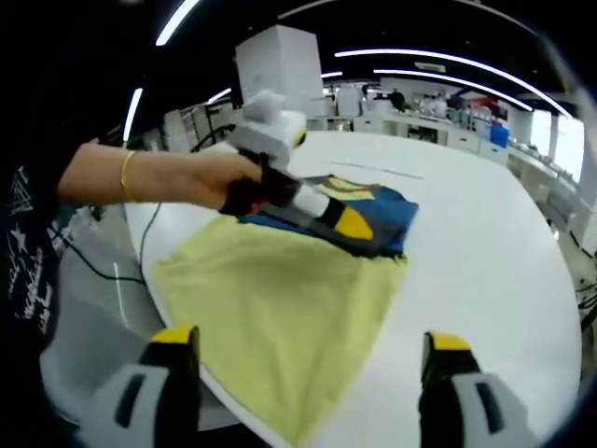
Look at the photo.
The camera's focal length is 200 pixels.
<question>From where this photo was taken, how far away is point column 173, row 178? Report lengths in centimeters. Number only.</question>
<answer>15.6</answer>
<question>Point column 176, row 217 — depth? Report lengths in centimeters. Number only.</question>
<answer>42.3</answer>
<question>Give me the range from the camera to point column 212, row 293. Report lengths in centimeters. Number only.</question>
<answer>23.0</answer>
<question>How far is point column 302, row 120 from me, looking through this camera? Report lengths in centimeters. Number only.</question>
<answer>19.8</answer>
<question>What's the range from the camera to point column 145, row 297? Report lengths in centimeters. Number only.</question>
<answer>23.8</answer>
